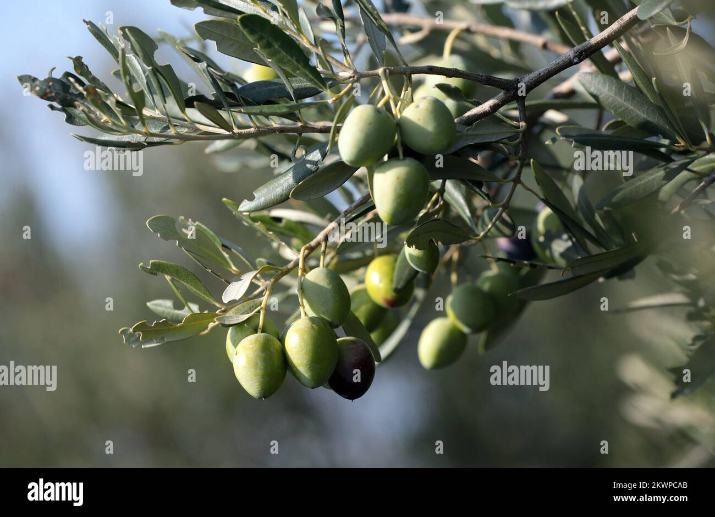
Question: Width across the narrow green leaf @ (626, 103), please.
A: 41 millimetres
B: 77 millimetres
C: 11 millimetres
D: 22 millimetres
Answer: C

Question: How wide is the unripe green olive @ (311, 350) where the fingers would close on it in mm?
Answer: 16 millimetres

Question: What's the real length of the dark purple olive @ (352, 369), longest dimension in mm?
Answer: 20 millimetres

